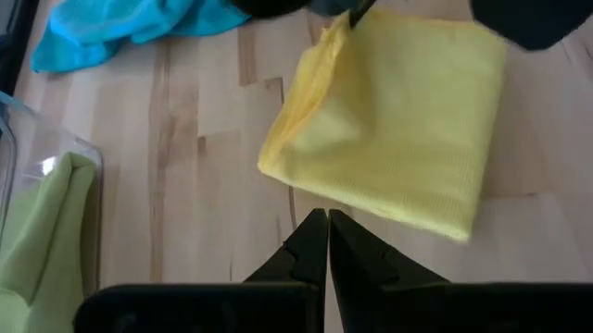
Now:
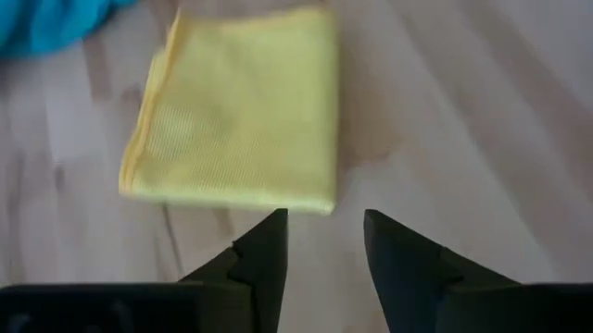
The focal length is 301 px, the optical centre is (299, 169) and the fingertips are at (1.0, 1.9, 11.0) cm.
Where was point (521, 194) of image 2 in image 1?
out of view
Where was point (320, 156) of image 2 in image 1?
[464, 183]
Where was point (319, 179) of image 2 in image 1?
[460, 207]
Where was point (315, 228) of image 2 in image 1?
[441, 250]
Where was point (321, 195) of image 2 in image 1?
[458, 223]
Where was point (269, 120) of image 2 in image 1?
[417, 136]
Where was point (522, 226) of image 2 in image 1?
out of view
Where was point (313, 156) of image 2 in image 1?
[459, 183]
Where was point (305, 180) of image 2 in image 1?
[446, 206]
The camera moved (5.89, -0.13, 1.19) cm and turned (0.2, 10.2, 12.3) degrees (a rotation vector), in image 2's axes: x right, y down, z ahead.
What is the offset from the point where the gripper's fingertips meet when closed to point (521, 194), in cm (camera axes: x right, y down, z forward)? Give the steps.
Match in image 1: out of view, so can't triangulate
Estimated depth ~ 19.0 cm
Right of the camera ~ 14.2 cm
Down from the camera ~ 1.6 cm
Offset = (right, down, depth) - fingertips = (14.2, 1.6, 19.0) - (1.0, 1.9, 11.0) = (13.2, -0.3, 8.0) cm
Between the fingers? no
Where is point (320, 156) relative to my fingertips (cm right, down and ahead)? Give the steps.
Match in image 1: (464, 183)
Lens distortion: small
Without the rotation = (464, 183) rotated by (-0.2, -10.2, -12.3) degrees = (400, 156)
Disparity in x = 400 - 320 = 80 px
Pixels from centre = 400 - 299 = 101 px
Depth = (focal length * move right - pixels from centre * move ahead) / disparity = (301 * 5.89 - 101 * 1.19) / 80 = (1772.89 - 120.19) / 80 = 1652.7 / 80 = 20.7 cm
Right of the camera = (x - centre x) * depth / focal length = (320 - 299) * 20.7 / 301 = 1.4 cm
Down from the camera = (y - centre y) * depth / focal length = (156 - 169) * 20.7 / 301 = -0.9 cm
Offset = (right, down, depth) - fingertips = (1.4, -0.9, 20.7) - (1.0, 1.9, 11.0) = (0.4, -2.8, 9.7) cm
Between the fingers? no
